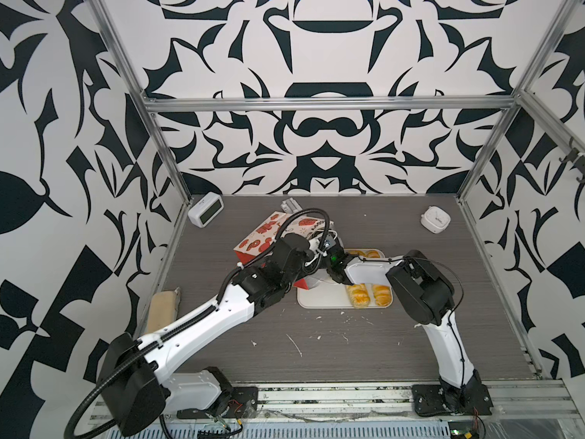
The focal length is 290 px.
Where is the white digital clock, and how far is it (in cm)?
(206, 208), 108.9 cm
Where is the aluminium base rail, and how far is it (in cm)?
(349, 412), 74.0 cm
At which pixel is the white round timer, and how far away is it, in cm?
(435, 219), 111.0 cm
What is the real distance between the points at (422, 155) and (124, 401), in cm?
113.9
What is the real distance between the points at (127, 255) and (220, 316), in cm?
59.0
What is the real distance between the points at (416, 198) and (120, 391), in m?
1.172
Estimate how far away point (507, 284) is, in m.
1.017
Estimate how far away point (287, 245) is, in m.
0.559
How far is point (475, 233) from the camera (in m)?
1.164
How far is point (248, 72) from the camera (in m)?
0.891
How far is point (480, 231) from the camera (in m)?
1.175
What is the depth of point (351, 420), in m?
0.727
